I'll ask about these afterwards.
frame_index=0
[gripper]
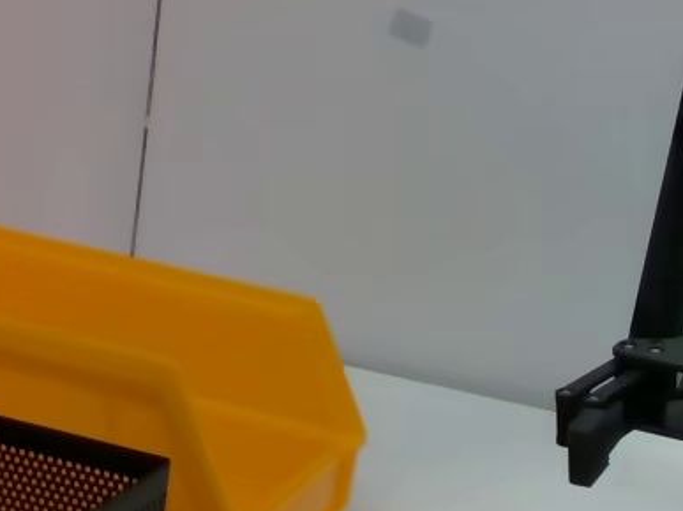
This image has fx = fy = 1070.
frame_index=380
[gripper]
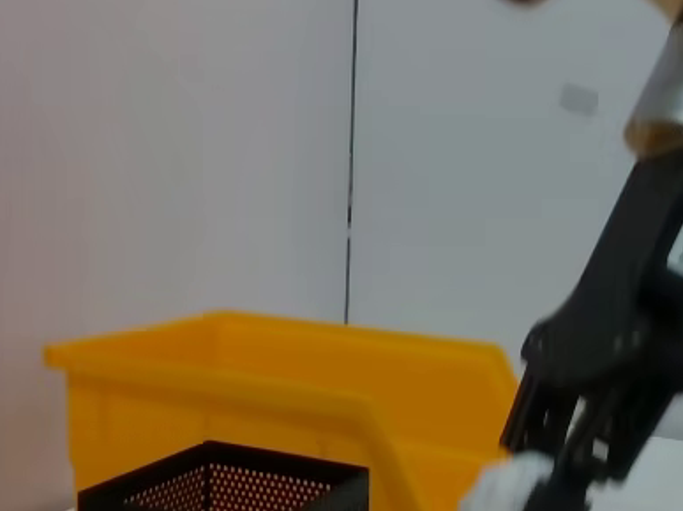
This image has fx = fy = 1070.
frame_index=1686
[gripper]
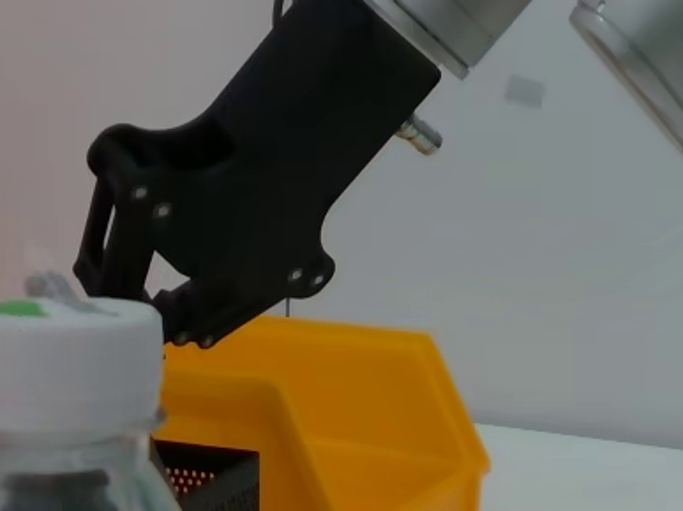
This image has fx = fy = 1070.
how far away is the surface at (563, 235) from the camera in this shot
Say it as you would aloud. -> thirty-two inches
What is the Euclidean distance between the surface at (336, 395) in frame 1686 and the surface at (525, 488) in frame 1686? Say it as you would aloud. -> eight inches
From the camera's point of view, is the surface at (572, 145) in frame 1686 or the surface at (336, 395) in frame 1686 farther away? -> the surface at (572, 145) in frame 1686
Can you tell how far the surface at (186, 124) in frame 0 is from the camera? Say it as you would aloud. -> thirty-three inches
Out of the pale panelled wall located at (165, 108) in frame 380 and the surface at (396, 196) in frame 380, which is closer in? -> the pale panelled wall located at (165, 108) in frame 380
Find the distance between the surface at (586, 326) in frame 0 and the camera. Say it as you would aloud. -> thirty-one inches
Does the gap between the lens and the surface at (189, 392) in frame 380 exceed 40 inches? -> no
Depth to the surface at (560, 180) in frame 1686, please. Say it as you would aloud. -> thirty-two inches
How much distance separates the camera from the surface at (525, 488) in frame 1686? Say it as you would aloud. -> twenty-six inches
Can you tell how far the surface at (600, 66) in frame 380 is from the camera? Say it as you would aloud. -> thirty-three inches
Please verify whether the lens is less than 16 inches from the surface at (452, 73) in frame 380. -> no
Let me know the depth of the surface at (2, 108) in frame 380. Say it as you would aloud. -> twenty-three inches
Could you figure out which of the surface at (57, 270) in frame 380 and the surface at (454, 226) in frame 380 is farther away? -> the surface at (454, 226) in frame 380
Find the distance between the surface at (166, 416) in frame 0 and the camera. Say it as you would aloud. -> fifteen inches
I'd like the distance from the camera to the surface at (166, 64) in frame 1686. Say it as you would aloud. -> twenty-nine inches
